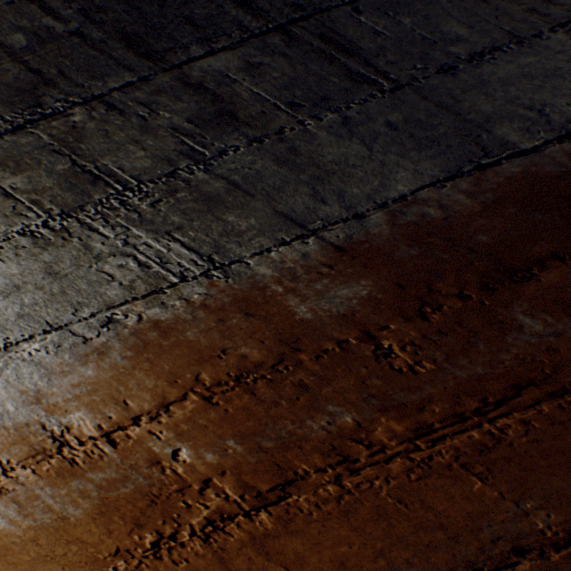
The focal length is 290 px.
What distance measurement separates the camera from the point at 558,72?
709 mm

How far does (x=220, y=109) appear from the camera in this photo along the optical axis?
2.45 feet

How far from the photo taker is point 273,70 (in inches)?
29.4

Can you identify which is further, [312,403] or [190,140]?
[190,140]

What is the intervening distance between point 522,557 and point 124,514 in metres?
0.85

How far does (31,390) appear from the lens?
688 millimetres

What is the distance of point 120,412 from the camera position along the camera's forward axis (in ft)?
2.20

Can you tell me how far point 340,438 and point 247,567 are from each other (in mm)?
337

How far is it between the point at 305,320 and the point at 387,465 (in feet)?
1.18

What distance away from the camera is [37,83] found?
0.75 m

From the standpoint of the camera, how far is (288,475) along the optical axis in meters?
0.63

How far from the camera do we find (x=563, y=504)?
0.60 metres

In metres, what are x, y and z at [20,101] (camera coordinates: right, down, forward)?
(-0.70, -0.48, 0.75)

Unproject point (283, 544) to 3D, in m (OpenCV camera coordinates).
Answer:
(0.00, 0.56, 0.62)

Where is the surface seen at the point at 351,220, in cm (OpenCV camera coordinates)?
(16, -16, 69)

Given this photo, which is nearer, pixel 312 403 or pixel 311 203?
pixel 312 403

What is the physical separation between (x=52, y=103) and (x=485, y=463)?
1.36 meters

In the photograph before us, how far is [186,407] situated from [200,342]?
15cm

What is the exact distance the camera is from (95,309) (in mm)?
704

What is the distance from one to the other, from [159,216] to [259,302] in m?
0.34

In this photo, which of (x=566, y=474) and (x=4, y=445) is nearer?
(x=566, y=474)
